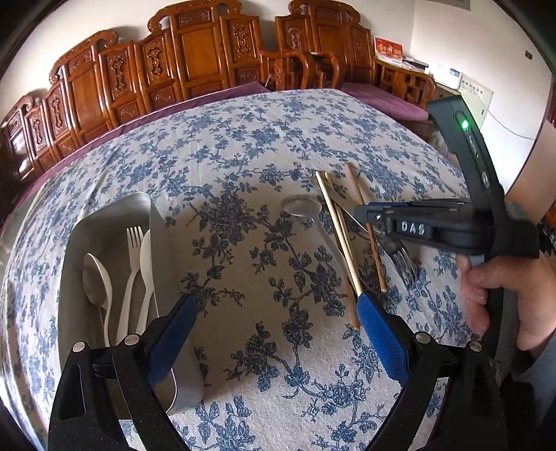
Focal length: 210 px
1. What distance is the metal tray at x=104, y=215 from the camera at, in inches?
Looks like 7 inches.
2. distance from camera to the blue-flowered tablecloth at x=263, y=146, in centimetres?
It's roughly 32 centimetres from the lens.
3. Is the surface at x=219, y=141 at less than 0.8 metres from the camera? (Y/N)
Y
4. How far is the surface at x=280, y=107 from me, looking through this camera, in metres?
Its depth is about 0.44 metres.
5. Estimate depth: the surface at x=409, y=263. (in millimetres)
Roughly 192 millimetres.
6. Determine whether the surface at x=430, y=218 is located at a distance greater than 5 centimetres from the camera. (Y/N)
Y
